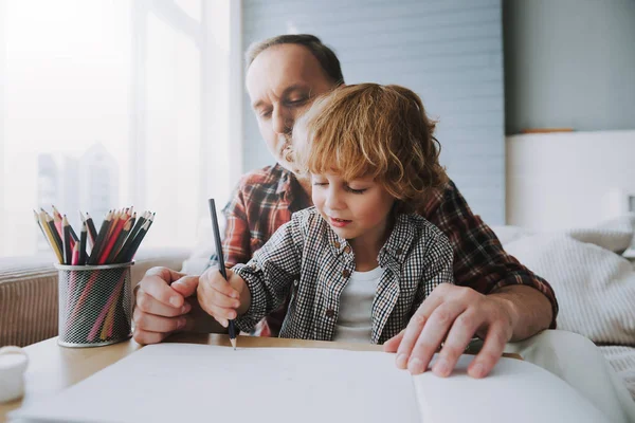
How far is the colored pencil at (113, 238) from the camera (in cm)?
59.5
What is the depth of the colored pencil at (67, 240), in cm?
57.6
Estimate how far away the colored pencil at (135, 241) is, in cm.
61.4
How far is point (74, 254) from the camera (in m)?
0.578
